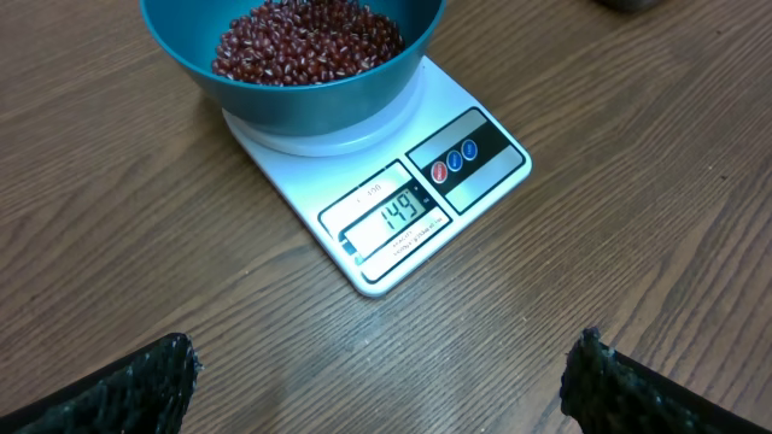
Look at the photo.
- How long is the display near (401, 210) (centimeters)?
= 5.1
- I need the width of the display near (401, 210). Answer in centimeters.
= 2.1
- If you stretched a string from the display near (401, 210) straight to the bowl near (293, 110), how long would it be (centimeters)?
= 9.1
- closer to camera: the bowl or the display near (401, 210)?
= bowl
